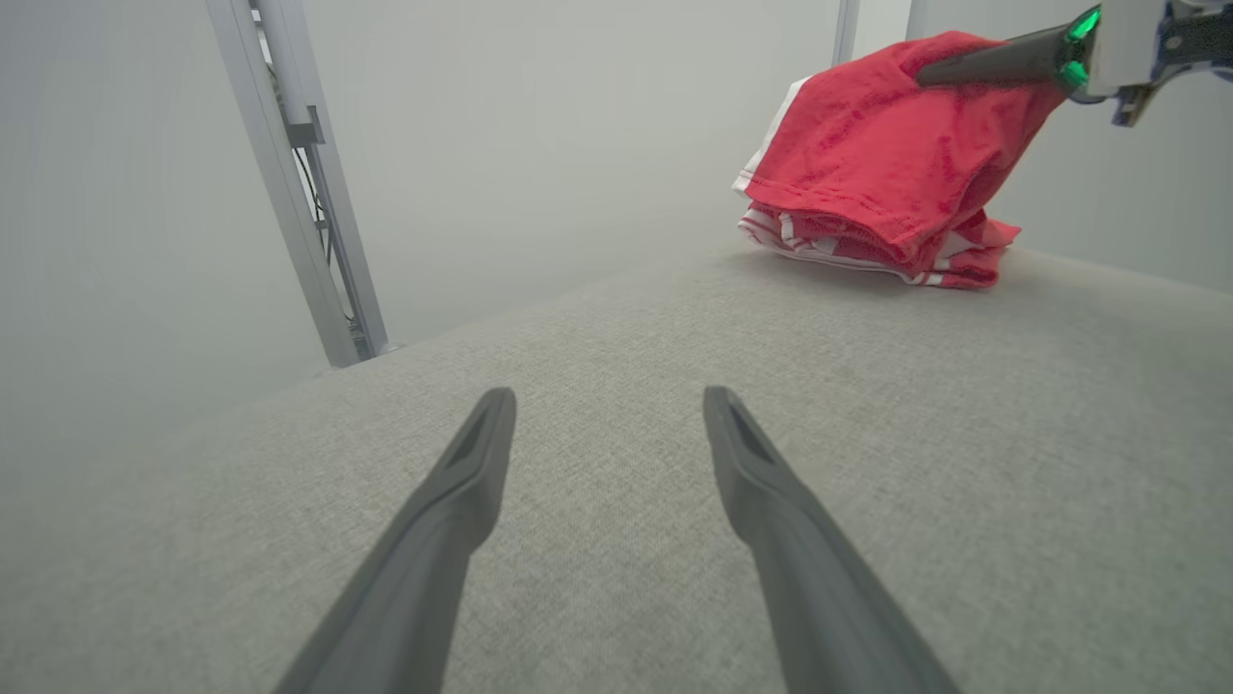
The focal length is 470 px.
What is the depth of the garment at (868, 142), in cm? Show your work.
Actual size ≈ 15.0 cm
Edges: (772, 121), (1009, 174)
Apparent size = √((1009 - 772)² + (174 - 121)²) = 243 px
Depth = focal length × actual size / apparent size = 470 × 15.0 / 243 = 29.0 cm
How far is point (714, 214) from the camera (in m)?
0.867
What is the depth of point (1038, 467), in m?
0.154
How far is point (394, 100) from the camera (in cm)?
47.8
